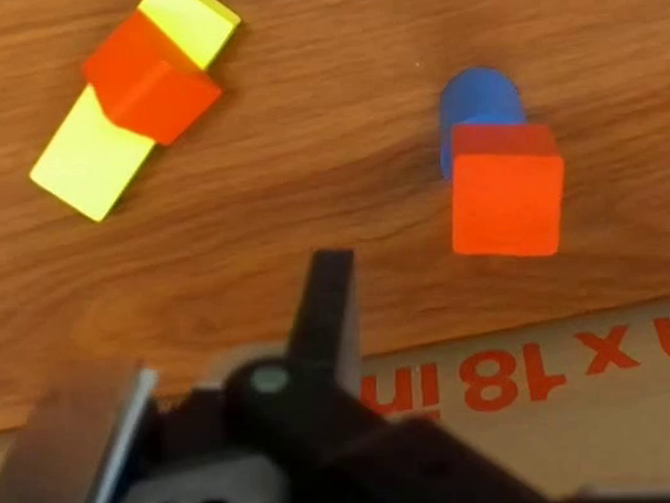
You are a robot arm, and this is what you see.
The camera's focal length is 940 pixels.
* **farther target (pixel column 44, row 32, pixel column 124, row 487):** pixel column 44, row 32
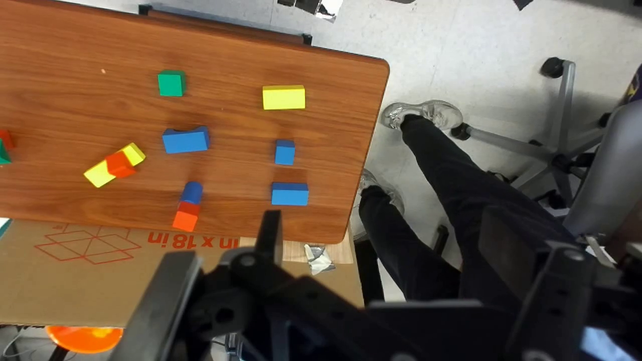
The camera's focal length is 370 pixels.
* **farther target (pixel column 97, row 43, pixel column 350, row 266):** pixel column 350, row 266
